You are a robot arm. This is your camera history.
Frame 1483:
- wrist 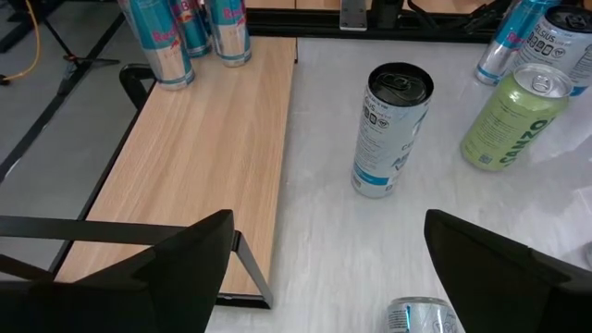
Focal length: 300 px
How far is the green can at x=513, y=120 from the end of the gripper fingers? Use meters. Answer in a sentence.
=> I'd put it at 0.307 metres.
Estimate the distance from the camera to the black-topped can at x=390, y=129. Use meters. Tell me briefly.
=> Around 0.261 metres.
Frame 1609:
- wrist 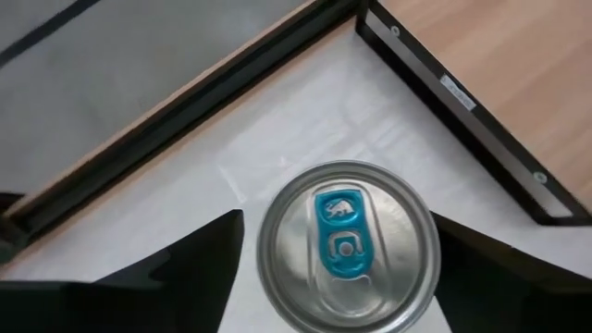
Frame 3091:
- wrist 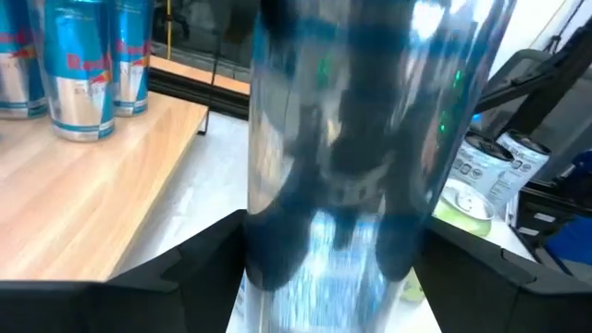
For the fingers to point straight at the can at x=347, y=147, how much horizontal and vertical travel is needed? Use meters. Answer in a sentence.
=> Slide 0.000 metres to the right and 0.038 metres up.
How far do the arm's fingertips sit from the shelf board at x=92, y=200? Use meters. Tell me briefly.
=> 0.212 metres from the fingertips.
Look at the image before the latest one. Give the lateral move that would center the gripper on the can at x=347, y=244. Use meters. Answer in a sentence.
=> It's 0.003 metres to the right.
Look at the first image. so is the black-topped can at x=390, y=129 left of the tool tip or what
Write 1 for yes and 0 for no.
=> 0
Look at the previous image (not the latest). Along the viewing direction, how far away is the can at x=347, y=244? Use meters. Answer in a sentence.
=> It's roughly 0.082 metres from the lens.
